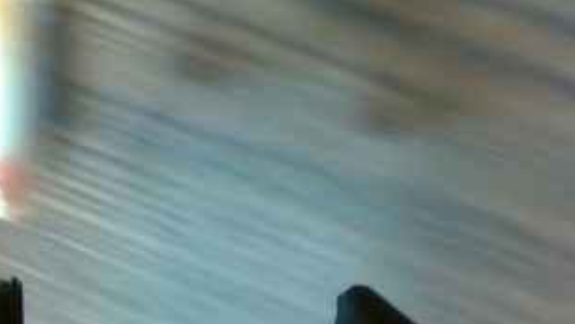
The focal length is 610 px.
Give me the direct distance from the spot at pixel x=394, y=165 to the spot at pixel x=296, y=263. (in centimetres) Answer in JSON. -> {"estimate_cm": 3.2}
Assess if the spot at pixel x=427, y=27 is at a larger distance from the camera than the spot at pixel x=296, y=263. Answer in JSON. -> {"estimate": false}
Need depth of the spot at pixel x=394, y=165 from the camera. (in centimetres) Answer in JSON. -> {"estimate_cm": 12.6}
Is the spot at pixel x=506, y=147 more distant from the camera than 20 cm? Answer in JSON. -> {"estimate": false}
Checking: how far is the spot at pixel x=463, y=238 from my camera right now? (in centimetres) Answer in JSON. -> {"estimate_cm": 13.2}
What's the z-distance of the spot at pixel x=195, y=268 from the camera? (in centimetres) Answer in JSON. -> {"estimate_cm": 14.5}
how far the spot at pixel x=463, y=238 from the spot at pixel x=195, y=268
(in centimetres) Answer in JSON. -> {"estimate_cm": 5.9}
Based on this photo, what's the distance between the spot at pixel x=427, y=27 and the spot at pixel x=240, y=244? (in centimetres) Answer in JSON. -> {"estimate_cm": 6.2}
